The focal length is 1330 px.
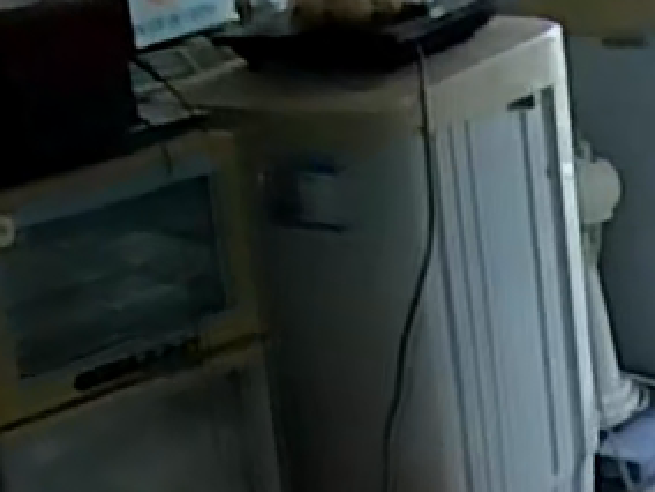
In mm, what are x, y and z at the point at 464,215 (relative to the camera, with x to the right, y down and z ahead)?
(179, -39, 1760)

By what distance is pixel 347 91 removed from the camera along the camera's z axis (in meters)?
1.670

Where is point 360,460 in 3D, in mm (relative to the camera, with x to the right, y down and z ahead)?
(43, 277, 1728)

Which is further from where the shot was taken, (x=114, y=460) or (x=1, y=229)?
(x=114, y=460)

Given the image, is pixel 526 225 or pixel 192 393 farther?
pixel 526 225

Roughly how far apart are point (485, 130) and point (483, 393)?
1.160 feet

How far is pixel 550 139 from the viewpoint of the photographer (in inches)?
75.66

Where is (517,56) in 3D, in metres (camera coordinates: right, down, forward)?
(0.260, -0.260, 1.846)

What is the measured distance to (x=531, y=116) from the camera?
187.4 cm

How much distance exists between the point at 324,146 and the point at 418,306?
23.6cm

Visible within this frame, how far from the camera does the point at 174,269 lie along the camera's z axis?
182.5cm

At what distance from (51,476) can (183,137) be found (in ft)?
1.427

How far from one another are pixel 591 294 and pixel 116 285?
76.8 centimetres

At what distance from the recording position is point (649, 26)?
2.285m

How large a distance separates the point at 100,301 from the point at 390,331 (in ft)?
1.256

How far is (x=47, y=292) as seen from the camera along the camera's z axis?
165.3 cm

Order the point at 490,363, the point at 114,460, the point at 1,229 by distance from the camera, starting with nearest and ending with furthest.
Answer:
the point at 1,229
the point at 114,460
the point at 490,363

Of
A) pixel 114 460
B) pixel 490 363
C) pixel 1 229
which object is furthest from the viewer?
pixel 490 363

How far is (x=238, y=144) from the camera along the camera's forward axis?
5.466 ft

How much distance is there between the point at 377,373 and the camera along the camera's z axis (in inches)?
67.47

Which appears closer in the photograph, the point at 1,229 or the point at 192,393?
the point at 1,229

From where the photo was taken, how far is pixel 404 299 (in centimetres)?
169.6

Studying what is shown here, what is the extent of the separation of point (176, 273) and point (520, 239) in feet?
1.571
